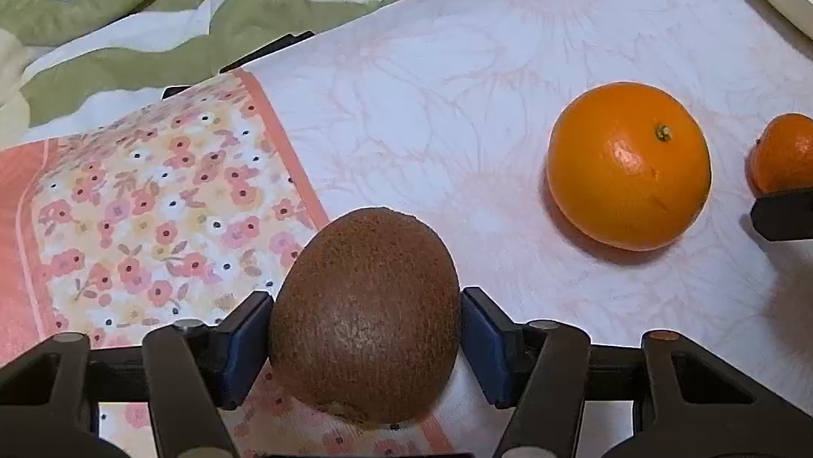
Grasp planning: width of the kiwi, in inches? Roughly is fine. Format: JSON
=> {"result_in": 2}
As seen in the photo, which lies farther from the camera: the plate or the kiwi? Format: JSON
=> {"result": "plate"}
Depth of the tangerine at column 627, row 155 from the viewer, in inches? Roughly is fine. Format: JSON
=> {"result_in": 6}
